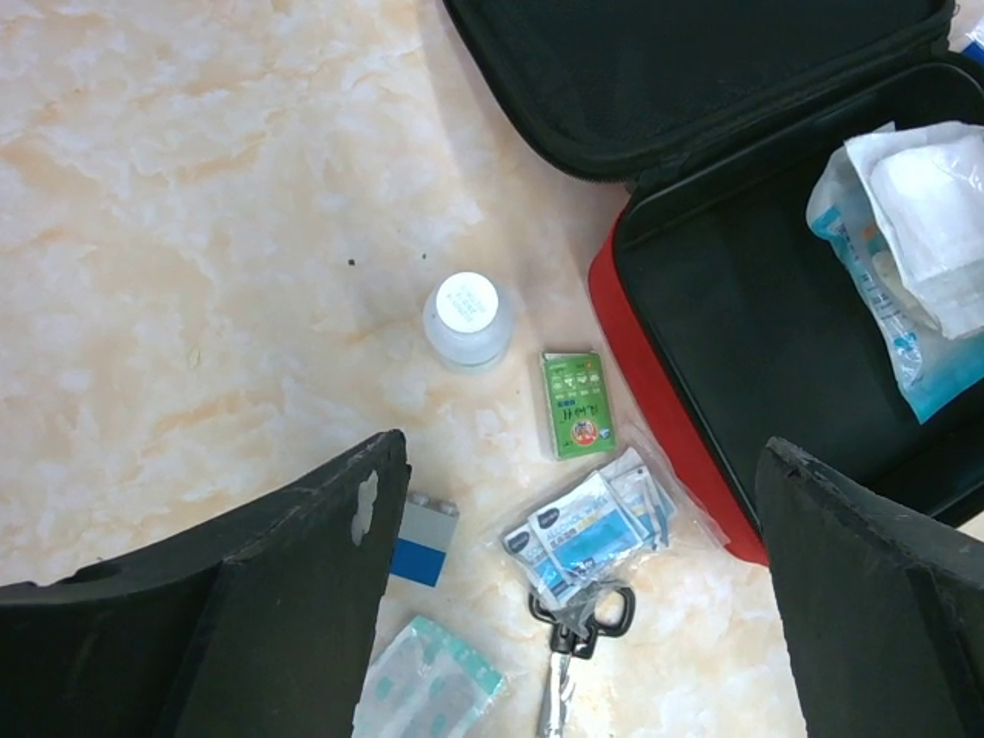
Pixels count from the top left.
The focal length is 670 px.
Relative to the kit, is steering to the right a move toward or away from it? Answer: toward
Counting pixel rows from the top of the image, which of the white bottle located at (466, 311) or the kit has the higher row index? Answer: the white bottle
If this photo were cut into a left photo and a right photo, which one, left or right, would the kit mostly fit into? Answer: right
